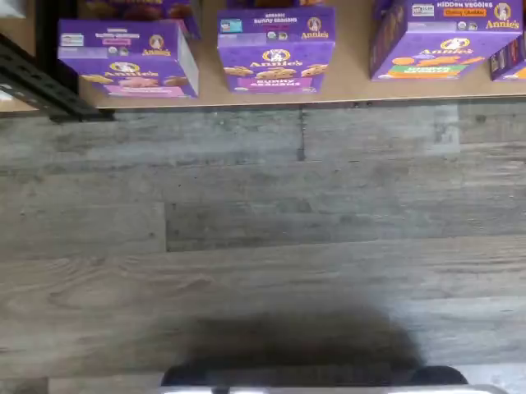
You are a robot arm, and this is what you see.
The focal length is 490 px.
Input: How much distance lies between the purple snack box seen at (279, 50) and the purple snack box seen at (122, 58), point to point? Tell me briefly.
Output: Roughly 18.4cm.
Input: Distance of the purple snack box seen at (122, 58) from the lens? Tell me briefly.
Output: The purple snack box seen at (122, 58) sits about 57.8cm away.
